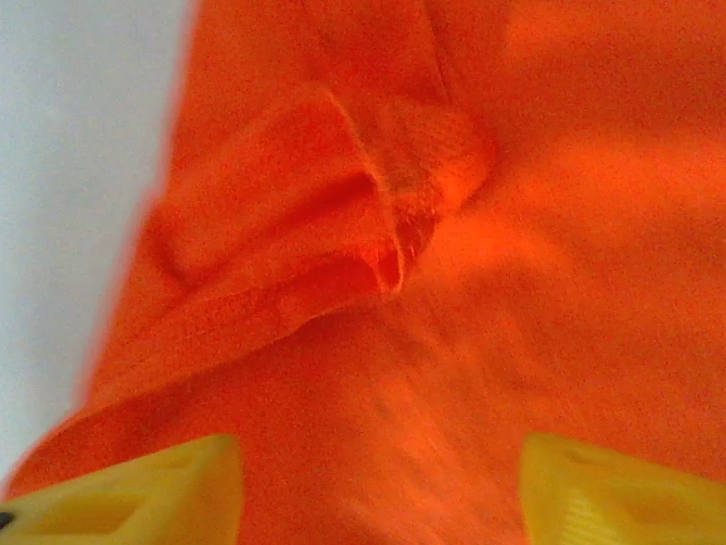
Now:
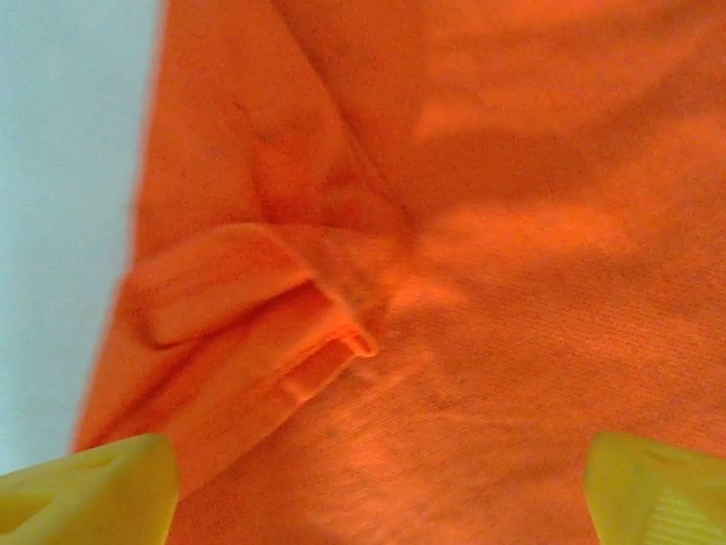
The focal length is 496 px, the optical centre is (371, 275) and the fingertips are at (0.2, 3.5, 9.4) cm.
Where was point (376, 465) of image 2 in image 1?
[430, 451]
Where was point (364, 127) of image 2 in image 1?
[451, 34]
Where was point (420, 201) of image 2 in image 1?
[511, 128]
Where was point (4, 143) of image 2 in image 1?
[36, 59]
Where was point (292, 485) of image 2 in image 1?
[329, 465]
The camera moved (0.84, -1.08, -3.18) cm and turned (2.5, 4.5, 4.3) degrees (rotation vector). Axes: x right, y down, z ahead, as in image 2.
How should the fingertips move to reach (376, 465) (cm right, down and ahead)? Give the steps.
Same point in image 1: (430, 451)
Lens distortion: small
Corrected for the turn = (430, 451) rotated by (-2.5, -4.5, -4.3) degrees = (405, 471)
Parallax in x = 405 - 376 = 29 px
Pixels from centre = 405 - 371 = 34 px
Depth = (focal length * move right - pixels from centre * move ahead) / parallax = (496 * 0.84 - 34 * (-3.18)) / 29 = (416.64 - (-108.12)) / 29 = 524.76 / 29 = 18.1 cm
Right of the camera = (x - centre x) * depth / focal length = (376 - 371) * 18.1 / 496 = 0.2 cm
Down from the camera = (y - centre y) * depth / focal length = (465 - 275) * 18.1 / 496 = 6.9 cm
From the fingertips = (right, down, depth) - fingertips = (0.2, 6.9, 18.1) - (0.2, 3.5, 9.4) = (0.0, 3.4, 8.7) cm
Between the fingers? no
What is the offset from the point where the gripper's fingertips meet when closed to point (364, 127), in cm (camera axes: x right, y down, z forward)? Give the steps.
Same point in image 1: (451, 34)
Lens distortion: small
Corrected for the turn = (451, 34) rotated by (-2.5, -4.5, -4.3) degrees = (393, 58)
Parallax in y = 58 - 127 = -69 px
Pixels from centre = 58 - 275 = -217 px
Depth = (focal length * move down - pixels from centre * move ahead) / parallax = (496 * (-1.08) - (-217) * (-3.18)) / (-69) = (-535.68 - 690.06) / (-69) = -1225.74 / (-69) = 17.8 cm
Right of the camera = (x - centre x) * depth / focal length = (364 - 371) * 17.8 / 496 = -0.3 cm
Down from the camera = (y - centre y) * depth / focal length = (127 - 275) * 17.8 / 496 = -5.3 cm
From the fingertips = (right, down, depth) - fingertips = (-0.3, -5.3, 17.8) - (0.2, 3.5, 9.4) = (-0.5, -8.8, 8.4) cm
Between the fingers? no
